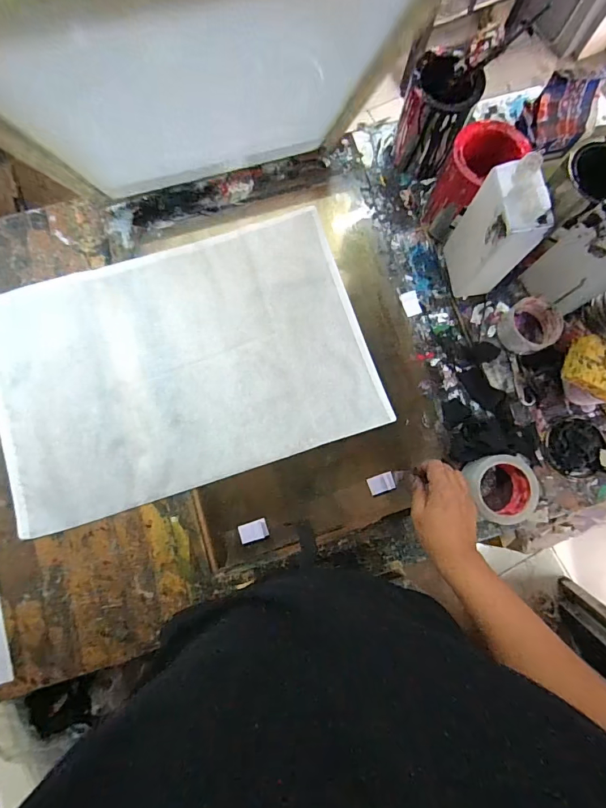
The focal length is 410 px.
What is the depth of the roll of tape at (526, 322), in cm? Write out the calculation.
Opposite edges: (497, 326), (564, 326)
Actual size: about 10.8 cm
Size in the image = 564 - 497 = 67 px
Distance = focal length * actual size / size in the image = 410 * 10.8 / 67 = 66.1 cm
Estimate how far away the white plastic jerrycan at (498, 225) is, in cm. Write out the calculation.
Opposite edges: (539, 152), (456, 297)
Actual size: about 24.3 cm
Size in the image = sqrt((539 - 456)^2 + (297 - 152)^2) = 167 px
Distance = focal length * actual size / size in the image = 410 * 24.3 / 167 = 59.7 cm
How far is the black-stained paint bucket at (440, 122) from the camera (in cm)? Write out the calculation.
Opposite edges: (462, 54), (396, 170)
Actual size: about 22.1 cm
Size in the image = sqrt((462 - 396)^2 + (170 - 54)^2) = 133 px
Distance = focal length * actual size / size in the image = 410 * 22.1 / 133 = 68.1 cm
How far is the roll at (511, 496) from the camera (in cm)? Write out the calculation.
Opposite edges: (469, 490), (540, 490)
Actual size: about 10.7 cm
Size in the image = 540 - 469 = 71 px
Distance = focal length * actual size / size in the image = 410 * 10.7 / 71 = 61.8 cm
